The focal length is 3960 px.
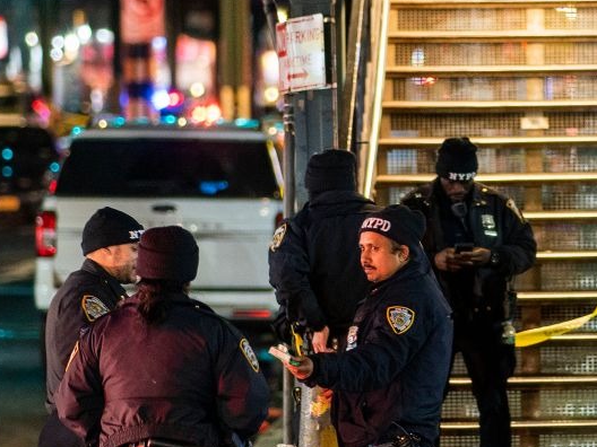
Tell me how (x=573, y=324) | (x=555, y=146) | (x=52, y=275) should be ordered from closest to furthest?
(x=573, y=324) < (x=555, y=146) < (x=52, y=275)

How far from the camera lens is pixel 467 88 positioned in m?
23.9

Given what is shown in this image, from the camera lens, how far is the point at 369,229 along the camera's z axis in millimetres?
14110

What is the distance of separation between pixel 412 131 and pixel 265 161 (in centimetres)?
865

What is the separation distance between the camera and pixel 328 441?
15.4 meters

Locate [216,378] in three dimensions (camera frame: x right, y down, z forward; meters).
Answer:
(-0.26, 0.49, 12.46)

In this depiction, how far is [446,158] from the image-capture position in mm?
18182

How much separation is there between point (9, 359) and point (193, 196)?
3674 millimetres

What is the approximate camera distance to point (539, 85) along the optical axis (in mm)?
23685

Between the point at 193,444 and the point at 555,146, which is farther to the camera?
the point at 555,146

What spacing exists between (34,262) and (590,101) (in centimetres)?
3289

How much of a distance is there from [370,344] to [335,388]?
199mm

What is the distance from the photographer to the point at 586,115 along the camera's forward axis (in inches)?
918

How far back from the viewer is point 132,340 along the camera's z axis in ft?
40.9

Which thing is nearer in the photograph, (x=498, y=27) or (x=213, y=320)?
(x=213, y=320)

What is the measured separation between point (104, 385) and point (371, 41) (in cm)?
1173

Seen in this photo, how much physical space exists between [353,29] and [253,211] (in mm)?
6837

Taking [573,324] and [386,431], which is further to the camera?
[573,324]

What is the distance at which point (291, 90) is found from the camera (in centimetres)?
1788

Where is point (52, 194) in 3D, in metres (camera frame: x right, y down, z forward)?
(-1.90, -0.22, 30.69)

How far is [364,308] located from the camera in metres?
14.2

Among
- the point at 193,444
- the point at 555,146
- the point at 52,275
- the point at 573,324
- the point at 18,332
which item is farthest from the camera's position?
the point at 18,332

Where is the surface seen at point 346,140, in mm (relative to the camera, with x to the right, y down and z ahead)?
(251, -435, 20730)
